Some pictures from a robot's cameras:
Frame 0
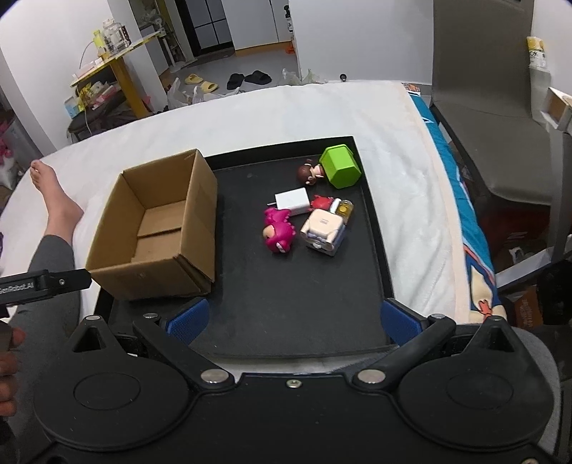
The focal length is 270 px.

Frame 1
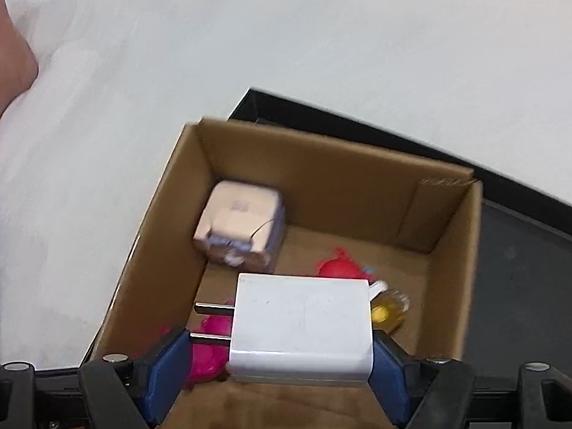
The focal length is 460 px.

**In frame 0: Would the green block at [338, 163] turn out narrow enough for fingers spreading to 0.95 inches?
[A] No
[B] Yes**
A

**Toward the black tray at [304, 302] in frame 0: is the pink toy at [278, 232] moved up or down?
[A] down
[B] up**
A

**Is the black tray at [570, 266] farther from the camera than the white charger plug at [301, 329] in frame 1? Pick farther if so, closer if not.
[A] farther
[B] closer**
A

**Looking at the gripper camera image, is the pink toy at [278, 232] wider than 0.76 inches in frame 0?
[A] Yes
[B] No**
A

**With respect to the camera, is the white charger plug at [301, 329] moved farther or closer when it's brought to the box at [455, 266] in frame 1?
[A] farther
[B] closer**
A

